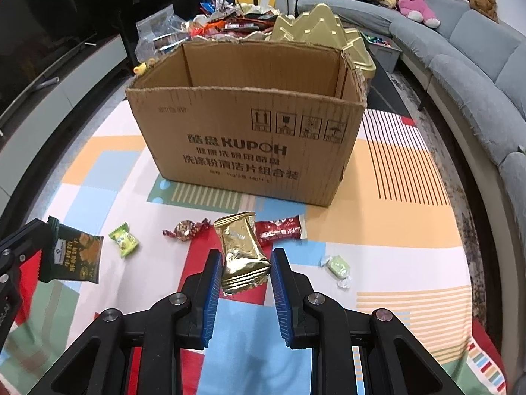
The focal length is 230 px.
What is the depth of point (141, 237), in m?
0.274
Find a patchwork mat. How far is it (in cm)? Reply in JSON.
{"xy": [410, 227], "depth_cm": 25.0}
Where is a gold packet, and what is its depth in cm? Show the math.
Pixel: (243, 254)
Opposite edges: (230, 215), (249, 289)
Apparent size = √((249 - 230)² + (289 - 215)²) = 76 px
Physical size ≈ 4.5 cm
Depth = focal length × physical size / apparent size = 230 × 4.5 / 76 = 13.6 cm
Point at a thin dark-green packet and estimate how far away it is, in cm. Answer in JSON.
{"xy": [73, 257], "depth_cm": 15.6}
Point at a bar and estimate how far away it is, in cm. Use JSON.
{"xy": [280, 229], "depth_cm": 24.8}
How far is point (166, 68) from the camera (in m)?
0.260
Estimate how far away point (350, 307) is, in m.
0.207
